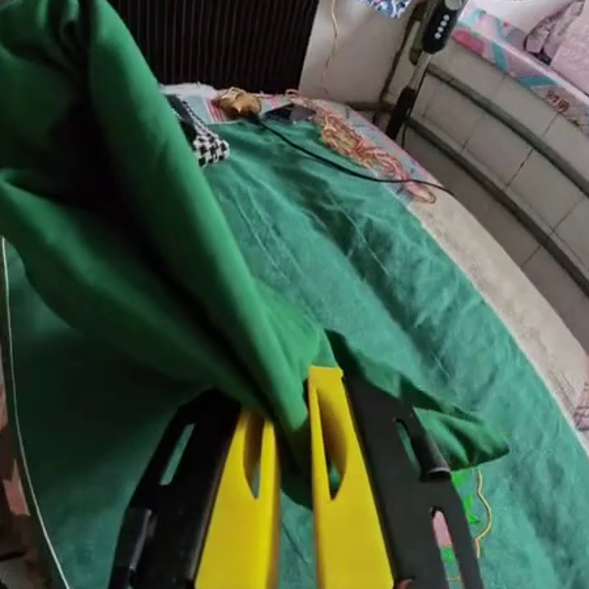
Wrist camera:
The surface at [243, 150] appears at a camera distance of 1025 mm.
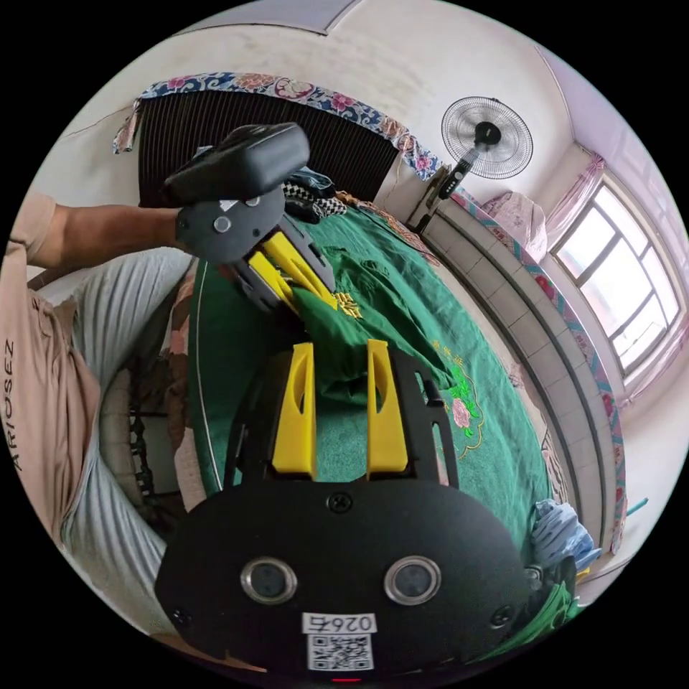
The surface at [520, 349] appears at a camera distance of 1224 mm.
